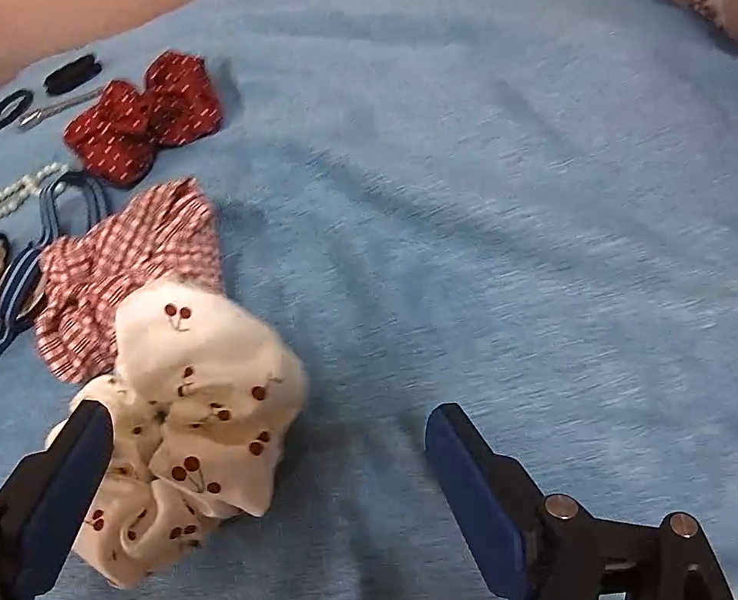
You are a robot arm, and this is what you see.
The z-distance from the camera to the point at [126, 108] is 20.3 cm.
The z-distance from the camera to the point at [186, 42] is 29.5 cm.
The z-distance from the camera to the point at [287, 182] is 19.1 cm.
The z-distance from the camera to the point at [632, 431] is 12.7 cm.
